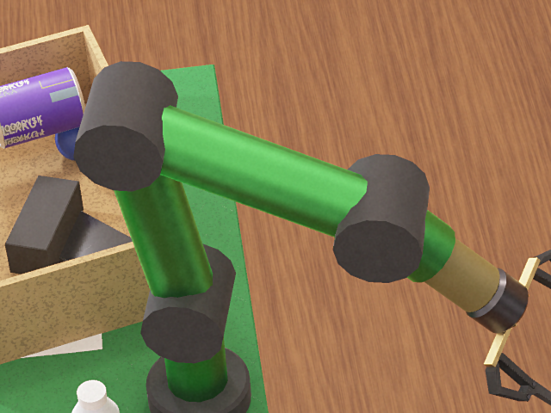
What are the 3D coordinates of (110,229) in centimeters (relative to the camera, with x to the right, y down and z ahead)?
(-19.8, 2.7, 250.7)

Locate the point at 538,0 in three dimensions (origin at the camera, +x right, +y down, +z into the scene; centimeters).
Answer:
(53.5, -41.9, 424.4)

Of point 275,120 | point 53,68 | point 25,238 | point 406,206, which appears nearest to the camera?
point 406,206

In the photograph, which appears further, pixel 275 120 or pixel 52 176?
pixel 275 120

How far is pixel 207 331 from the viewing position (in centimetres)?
216.8

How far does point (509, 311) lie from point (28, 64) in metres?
0.792

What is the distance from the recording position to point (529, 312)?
11.889 feet

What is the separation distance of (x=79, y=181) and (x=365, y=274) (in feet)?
2.056

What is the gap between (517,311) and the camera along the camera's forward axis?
2.118 m

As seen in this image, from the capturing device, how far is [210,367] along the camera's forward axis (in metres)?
2.241

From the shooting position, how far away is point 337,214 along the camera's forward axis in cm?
203.3

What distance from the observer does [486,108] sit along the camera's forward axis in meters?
4.013

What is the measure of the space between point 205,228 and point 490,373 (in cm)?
51.2

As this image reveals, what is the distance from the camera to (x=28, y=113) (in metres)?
2.506

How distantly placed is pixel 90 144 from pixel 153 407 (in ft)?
1.300

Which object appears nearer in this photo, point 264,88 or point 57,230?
point 57,230

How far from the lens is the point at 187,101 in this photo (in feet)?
8.810

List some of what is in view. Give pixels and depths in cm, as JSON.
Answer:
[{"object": "block", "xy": [44, 224], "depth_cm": 245.8}]
